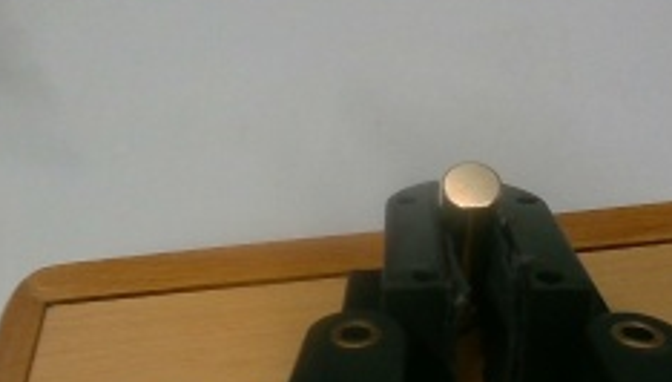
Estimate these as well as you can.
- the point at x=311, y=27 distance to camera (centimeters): 20.1
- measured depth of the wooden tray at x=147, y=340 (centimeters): 9.8
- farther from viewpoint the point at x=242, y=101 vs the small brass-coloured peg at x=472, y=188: point at x=242, y=101
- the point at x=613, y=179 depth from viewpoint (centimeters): 15.1
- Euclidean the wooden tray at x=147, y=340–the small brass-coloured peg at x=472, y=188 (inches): 2.1
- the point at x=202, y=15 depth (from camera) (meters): 0.210
